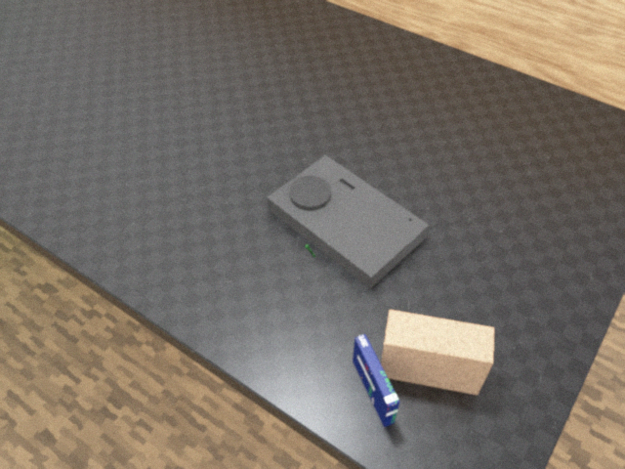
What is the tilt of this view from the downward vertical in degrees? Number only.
38
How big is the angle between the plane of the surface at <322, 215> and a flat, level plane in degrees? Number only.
0
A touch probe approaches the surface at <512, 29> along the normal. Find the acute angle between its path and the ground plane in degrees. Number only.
0
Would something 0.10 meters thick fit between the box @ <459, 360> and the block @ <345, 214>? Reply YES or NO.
NO
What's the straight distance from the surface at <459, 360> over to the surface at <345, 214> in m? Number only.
0.24
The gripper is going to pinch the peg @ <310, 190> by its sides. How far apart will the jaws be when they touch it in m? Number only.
0.05
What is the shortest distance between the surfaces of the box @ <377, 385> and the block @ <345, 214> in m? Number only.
0.09
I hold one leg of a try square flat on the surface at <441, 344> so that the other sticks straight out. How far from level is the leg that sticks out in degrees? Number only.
90
